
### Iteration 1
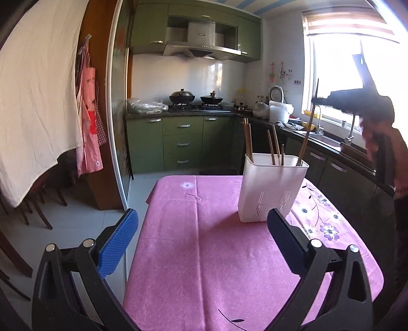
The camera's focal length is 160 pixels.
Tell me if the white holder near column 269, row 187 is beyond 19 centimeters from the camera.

yes

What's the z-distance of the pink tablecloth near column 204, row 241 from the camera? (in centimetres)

30.3 centimeters

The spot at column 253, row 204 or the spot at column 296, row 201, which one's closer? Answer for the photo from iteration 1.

the spot at column 253, row 204

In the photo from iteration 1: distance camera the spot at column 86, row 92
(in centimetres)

76.8 centimeters


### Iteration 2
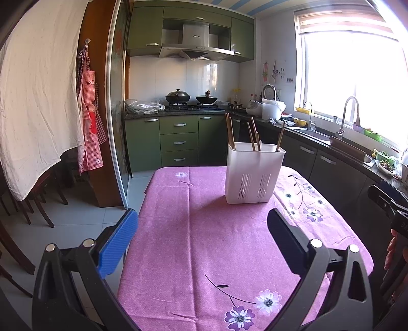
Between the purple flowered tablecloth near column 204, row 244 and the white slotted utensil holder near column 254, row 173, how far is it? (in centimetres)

20.5 centimeters

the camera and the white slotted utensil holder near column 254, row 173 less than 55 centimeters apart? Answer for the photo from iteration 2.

yes

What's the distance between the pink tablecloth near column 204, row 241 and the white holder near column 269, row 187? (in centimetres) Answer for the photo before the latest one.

17.8 centimeters

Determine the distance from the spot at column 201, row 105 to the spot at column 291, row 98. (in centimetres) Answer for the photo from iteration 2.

118.3 centimeters

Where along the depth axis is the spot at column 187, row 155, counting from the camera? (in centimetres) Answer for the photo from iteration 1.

190.4 centimeters

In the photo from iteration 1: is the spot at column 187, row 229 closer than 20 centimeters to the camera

no

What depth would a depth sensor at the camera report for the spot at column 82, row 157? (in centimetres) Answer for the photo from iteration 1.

86.5 centimeters

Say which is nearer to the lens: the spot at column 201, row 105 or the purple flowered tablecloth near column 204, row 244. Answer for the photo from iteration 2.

the purple flowered tablecloth near column 204, row 244

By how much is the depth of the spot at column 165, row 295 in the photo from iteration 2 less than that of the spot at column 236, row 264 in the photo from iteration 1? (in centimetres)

6.2 centimeters

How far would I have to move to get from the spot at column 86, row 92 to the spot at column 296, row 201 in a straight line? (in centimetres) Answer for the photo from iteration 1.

130.6 centimeters

